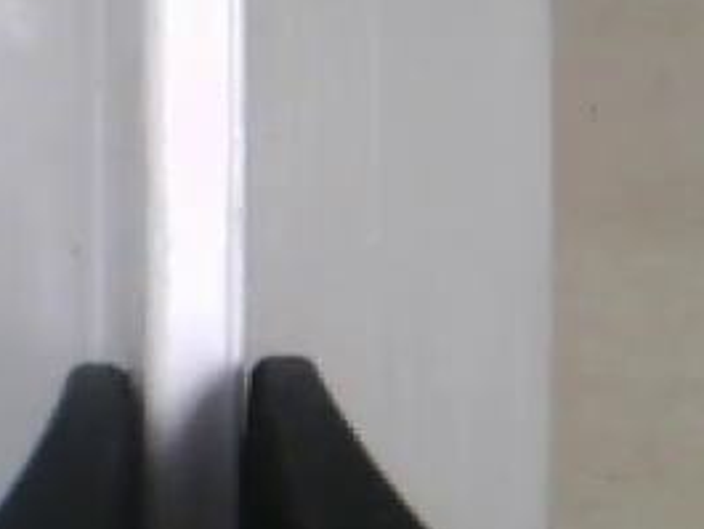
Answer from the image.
Question: How far away does the spot at pixel 160,511 sit from the point where this was shot?
Answer: Around 0.108 m

Question: Could you tell me how far apart the spot at pixel 62,477 and the spot at pixel 561,57 really are?
Answer: Around 0.216 m

Question: Is the spot at pixel 86,405 nearer to the camera than the spot at pixel 615,503, or the other way round?
Answer: The spot at pixel 86,405

Question: In terms of distance to the camera, which is greater: the spot at pixel 134,400 or the spot at pixel 588,150?
Answer: The spot at pixel 588,150

Question: If I'm looking through this camera, how far away is the spot at pixel 62,477?
Answer: Around 0.096 m

Question: What's the camera's distance to the spot at pixel 561,57?
Answer: Around 0.292 m

